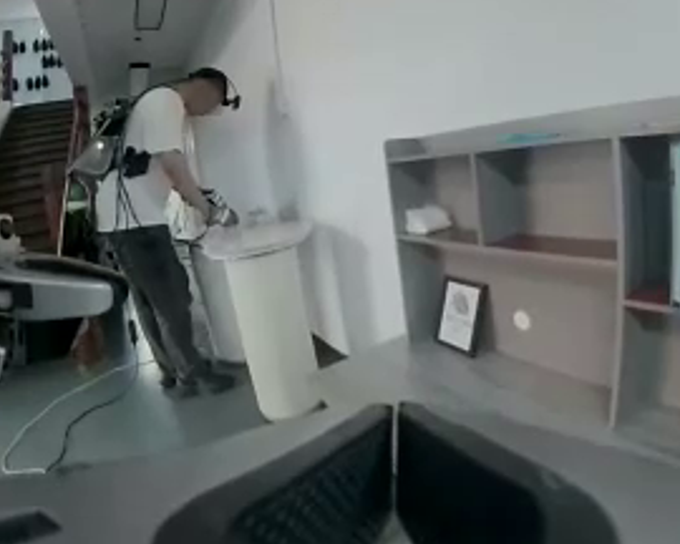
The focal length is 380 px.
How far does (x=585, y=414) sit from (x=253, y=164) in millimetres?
2342

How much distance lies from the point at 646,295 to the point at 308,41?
1566 mm

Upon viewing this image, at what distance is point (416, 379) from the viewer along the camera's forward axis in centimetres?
95.7

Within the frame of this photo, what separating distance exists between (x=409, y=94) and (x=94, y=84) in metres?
4.65

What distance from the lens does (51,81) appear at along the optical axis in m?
5.35

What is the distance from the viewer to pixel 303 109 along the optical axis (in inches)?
64.91

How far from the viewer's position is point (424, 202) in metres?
1.07

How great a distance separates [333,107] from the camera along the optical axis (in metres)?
1.41

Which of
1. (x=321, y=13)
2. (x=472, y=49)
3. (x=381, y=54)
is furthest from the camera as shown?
(x=321, y=13)

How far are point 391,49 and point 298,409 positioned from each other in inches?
55.93

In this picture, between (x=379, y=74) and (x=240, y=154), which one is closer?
(x=379, y=74)

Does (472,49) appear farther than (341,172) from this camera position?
No

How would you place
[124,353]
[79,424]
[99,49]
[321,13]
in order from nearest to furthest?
[321,13]
[79,424]
[124,353]
[99,49]

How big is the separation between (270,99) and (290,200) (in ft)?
1.90

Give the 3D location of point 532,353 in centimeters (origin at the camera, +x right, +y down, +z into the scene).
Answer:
(48.6, 22.1, 89.3)

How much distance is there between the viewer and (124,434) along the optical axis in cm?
163.5

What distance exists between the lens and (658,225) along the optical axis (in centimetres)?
54.5

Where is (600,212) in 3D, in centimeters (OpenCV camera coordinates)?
(52.0, -10.9, 64.4)

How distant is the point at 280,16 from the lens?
1647mm

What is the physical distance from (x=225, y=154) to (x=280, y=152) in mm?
1318

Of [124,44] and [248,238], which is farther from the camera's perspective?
[124,44]

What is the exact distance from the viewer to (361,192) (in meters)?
1.39

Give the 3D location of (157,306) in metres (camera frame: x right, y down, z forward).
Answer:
(-0.906, 0.180, 1.842)
